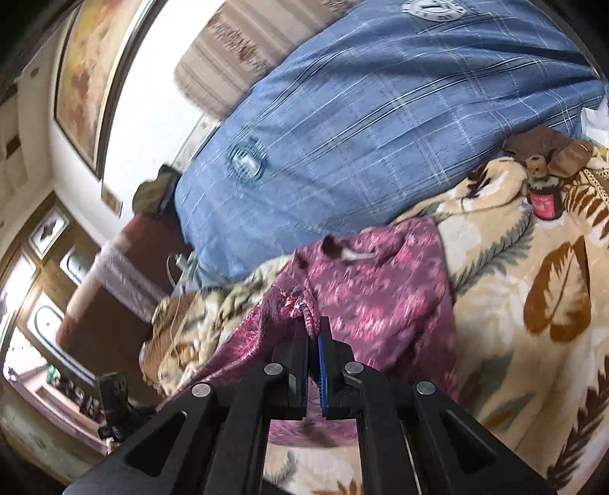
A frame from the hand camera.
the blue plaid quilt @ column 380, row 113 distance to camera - 33.2 cm
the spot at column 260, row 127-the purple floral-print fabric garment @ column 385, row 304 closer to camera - the purple floral-print fabric garment @ column 385, row 304
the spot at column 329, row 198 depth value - 47.8 cm
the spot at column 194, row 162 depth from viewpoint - 67.8 cm
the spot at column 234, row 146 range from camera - 53.2 cm
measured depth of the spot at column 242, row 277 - 74.3 cm
